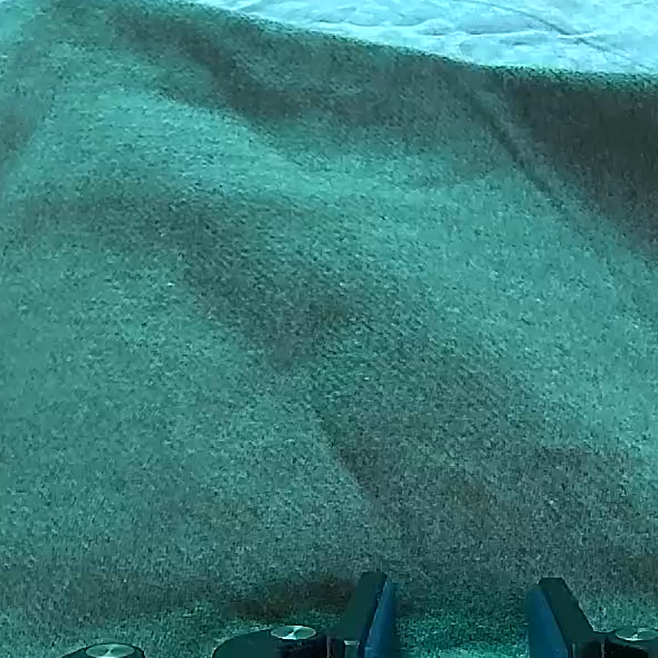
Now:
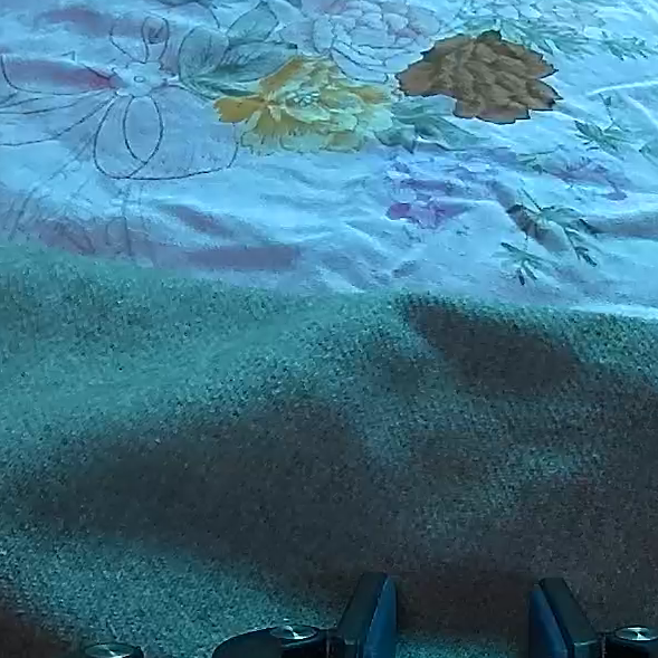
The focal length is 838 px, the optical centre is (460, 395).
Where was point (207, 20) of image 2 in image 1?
out of view
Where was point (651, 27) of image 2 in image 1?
out of view
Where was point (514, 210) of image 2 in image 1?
out of view
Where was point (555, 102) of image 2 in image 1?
out of view
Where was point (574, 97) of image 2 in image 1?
out of view
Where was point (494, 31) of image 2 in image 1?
out of view
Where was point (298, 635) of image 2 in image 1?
on the gripper
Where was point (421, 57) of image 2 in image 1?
out of view
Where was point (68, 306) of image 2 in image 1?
out of view
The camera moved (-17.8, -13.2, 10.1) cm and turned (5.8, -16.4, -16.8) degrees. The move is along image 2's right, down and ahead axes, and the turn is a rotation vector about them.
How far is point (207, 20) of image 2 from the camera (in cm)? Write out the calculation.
Match in image 1: out of view, so can't triangulate
Depth: about 31.2 cm
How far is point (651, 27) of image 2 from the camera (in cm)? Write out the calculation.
Match in image 1: out of view, so can't triangulate
Depth: about 34.1 cm
